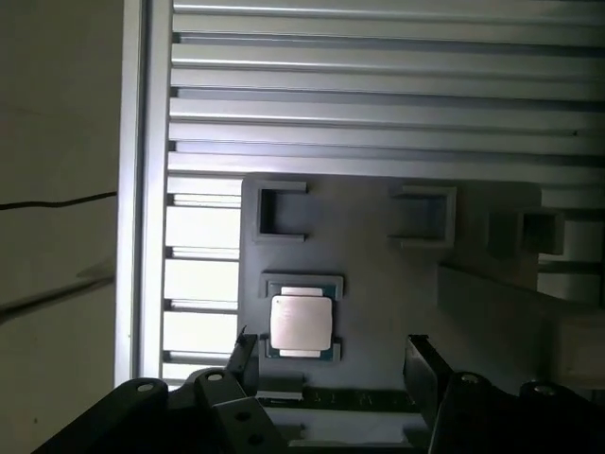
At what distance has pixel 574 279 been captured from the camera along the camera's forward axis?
27.5 centimetres

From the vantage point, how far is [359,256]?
27.0 cm

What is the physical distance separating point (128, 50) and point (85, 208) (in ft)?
3.197

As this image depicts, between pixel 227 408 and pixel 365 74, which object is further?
pixel 365 74

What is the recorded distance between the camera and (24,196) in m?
1.097

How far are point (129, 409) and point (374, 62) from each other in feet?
0.869

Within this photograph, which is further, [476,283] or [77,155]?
[77,155]

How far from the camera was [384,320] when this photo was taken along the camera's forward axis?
27.2cm

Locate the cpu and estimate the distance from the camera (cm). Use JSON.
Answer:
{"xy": [302, 322], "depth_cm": 25.7}

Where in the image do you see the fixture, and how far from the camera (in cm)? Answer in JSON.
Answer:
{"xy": [379, 255], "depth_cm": 27.0}

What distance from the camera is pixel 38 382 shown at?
1.123 meters

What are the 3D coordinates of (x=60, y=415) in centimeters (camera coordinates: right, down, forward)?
(-74.4, 56.3, 113.0)

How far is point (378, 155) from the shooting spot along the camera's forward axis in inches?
10.83

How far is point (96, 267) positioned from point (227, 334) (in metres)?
0.991

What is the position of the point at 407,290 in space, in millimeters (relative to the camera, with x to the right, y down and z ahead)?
(76, 43, 271)

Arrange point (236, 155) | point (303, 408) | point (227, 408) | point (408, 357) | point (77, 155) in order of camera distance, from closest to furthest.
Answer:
point (227, 408) → point (408, 357) → point (303, 408) → point (236, 155) → point (77, 155)

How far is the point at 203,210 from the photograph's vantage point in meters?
0.277

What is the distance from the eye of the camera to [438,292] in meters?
0.268

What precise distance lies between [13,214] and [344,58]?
1218mm
